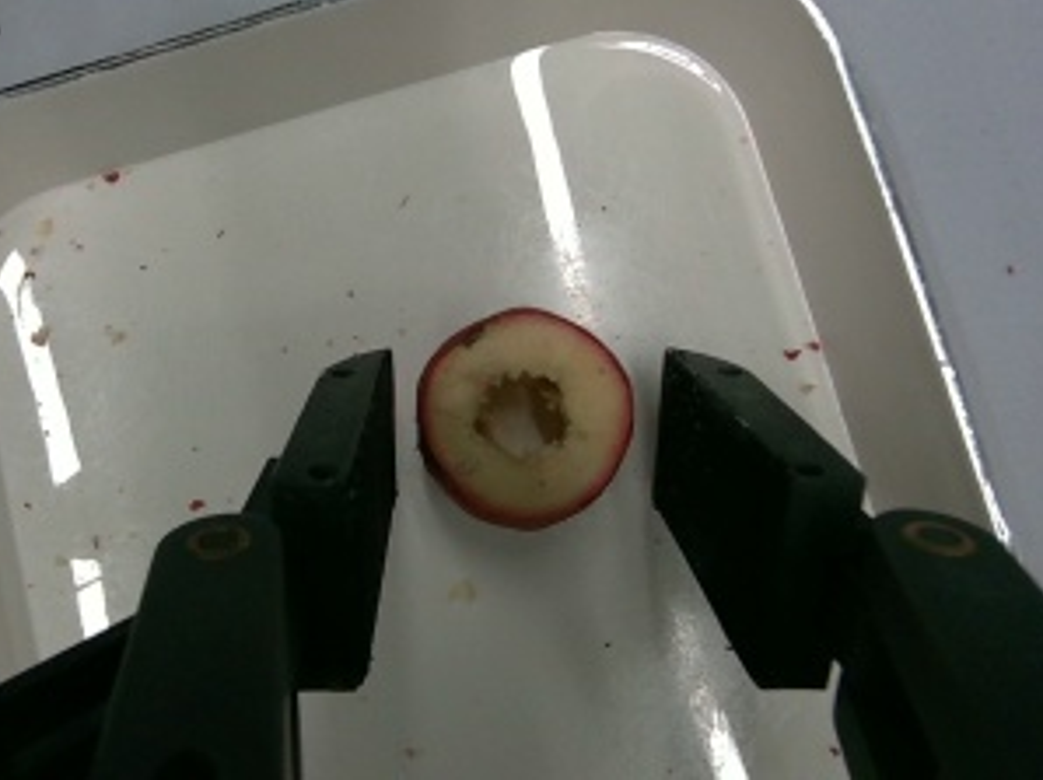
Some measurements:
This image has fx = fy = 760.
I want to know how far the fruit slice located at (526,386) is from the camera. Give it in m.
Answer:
0.102 m
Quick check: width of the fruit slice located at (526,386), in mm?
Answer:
28 mm
